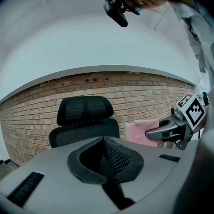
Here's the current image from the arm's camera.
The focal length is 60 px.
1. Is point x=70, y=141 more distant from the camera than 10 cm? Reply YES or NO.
YES
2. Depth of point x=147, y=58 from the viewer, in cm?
Seen from the camera, point x=147, y=58 lies at a depth of 57.1 cm.
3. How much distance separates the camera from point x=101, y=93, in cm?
Seen from the camera, point x=101, y=93 lies at a depth of 60.3 cm.
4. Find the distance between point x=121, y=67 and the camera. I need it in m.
The camera is separated from point x=121, y=67 by 0.540 m.
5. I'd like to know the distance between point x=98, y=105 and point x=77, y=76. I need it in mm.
A straight line from point x=98, y=105 to point x=77, y=76 would be 426 mm long.
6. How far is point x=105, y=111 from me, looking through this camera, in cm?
Point x=105, y=111 sits 45.9 cm from the camera.
